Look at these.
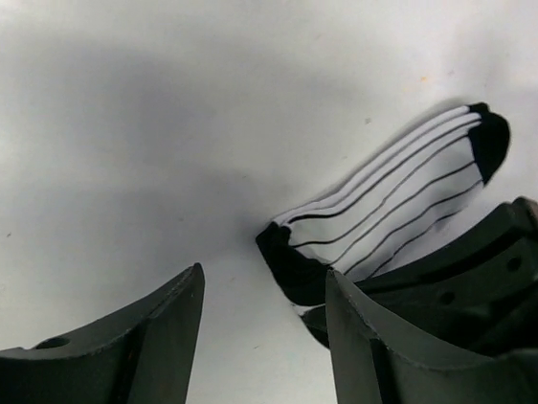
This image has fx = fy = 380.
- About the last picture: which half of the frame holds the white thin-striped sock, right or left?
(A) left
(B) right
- B
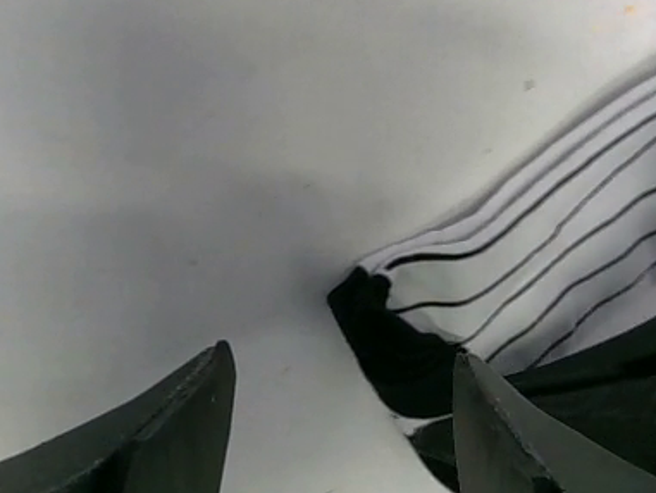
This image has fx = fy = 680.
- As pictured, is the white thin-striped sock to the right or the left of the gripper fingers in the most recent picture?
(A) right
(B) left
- A
